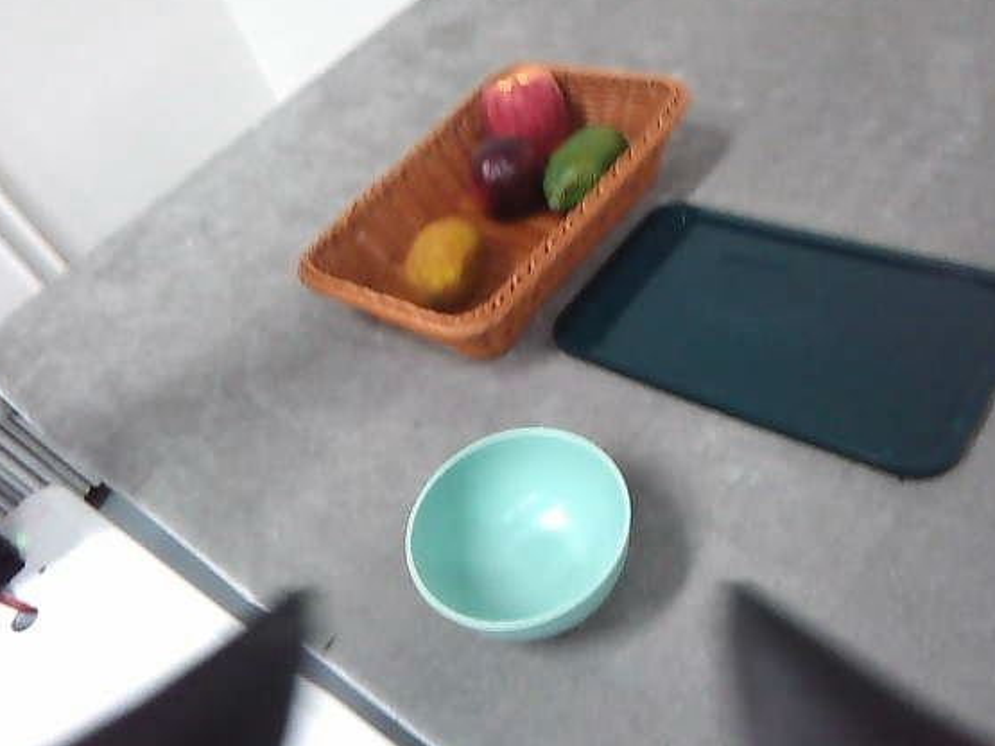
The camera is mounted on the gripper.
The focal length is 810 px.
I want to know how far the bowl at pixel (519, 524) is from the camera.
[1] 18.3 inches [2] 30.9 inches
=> [1] 18.3 inches
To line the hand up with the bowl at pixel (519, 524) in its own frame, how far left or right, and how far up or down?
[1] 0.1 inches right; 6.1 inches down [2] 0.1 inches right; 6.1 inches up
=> [1] 0.1 inches right; 6.1 inches down
